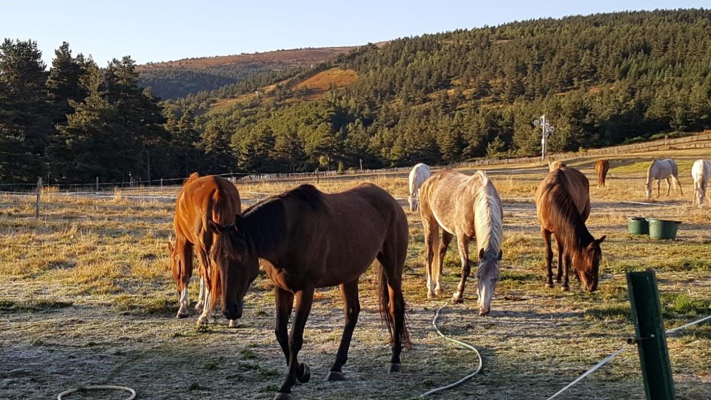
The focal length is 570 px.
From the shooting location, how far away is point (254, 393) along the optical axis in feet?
15.8

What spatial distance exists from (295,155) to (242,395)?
66.3m

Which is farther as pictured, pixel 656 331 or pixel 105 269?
pixel 105 269

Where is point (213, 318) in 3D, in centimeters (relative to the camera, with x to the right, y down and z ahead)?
(-184, 154, 740)

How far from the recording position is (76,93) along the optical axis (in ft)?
148

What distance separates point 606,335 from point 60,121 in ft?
150

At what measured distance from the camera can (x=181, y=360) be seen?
5.75m

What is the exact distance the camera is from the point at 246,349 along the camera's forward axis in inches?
239

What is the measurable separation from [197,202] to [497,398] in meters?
4.35

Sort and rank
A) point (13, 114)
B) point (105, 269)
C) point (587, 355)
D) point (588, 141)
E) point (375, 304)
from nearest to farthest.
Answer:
point (587, 355) < point (375, 304) < point (105, 269) < point (13, 114) < point (588, 141)

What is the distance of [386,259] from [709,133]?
78989 mm

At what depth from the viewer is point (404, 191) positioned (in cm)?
2709

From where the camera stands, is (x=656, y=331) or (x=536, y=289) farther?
(x=536, y=289)

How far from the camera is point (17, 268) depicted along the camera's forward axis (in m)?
10.3

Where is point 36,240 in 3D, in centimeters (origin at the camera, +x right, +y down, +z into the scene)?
(-755, 96, 1354)

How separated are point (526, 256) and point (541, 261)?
411mm

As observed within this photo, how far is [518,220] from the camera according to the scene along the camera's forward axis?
658 inches

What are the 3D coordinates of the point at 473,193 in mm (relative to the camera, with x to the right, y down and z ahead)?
(1679, -93, 8133)

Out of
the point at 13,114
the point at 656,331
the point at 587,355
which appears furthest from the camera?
the point at 13,114

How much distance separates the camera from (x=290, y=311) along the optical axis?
5.05 m

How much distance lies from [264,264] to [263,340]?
1874 mm

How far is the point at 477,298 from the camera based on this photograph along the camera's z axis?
8.26 m

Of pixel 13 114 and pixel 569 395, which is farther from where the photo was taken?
pixel 13 114
